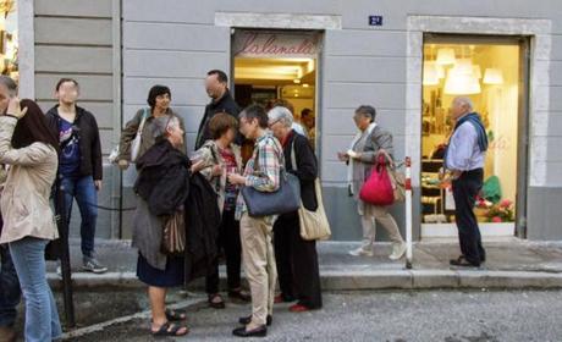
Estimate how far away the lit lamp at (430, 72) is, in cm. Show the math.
Opposite edges: (431, 61), (431, 85)
Real span: about 31.2 cm
Span in the image = 85 - 61 = 24 px
Focal length: about 720 px
Distance = focal length * real span / span in the image = 720 * 31.2 / 24 = 936.0 cm
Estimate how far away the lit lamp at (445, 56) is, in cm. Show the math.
Opposite edges: (436, 57), (455, 57)
Real span: about 25.2 cm
Span in the image = 455 - 436 = 19 px
Distance = focal length * real span / span in the image = 720 * 25.2 / 19 = 954.9 cm
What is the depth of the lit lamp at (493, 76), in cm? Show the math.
Opposite edges: (482, 78), (503, 78)
Real span: about 28.0 cm
Span in the image = 503 - 482 = 21 px
Distance = focal length * real span / span in the image = 720 * 28.0 / 21 = 960.0 cm
